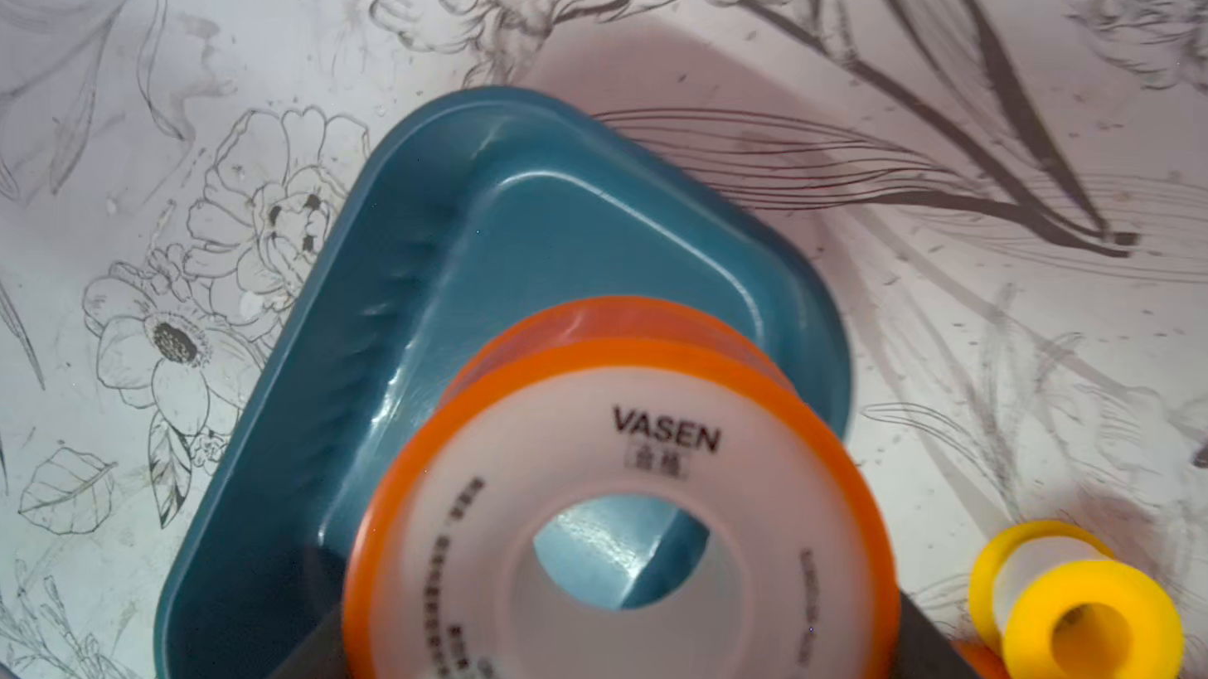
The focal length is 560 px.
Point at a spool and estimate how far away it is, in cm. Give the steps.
Pixel: (622, 395)
Endpoints: (359, 535), (885, 535)
Span in the image = 885 - 359 = 526 px
Actual span ≈ 6.7 cm
Depth = focal length · actual span / span in the image = 560 · 6.7 / 526 = 7.1 cm
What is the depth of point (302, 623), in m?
0.213
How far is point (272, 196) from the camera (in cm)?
24.8
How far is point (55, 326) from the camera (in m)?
0.264
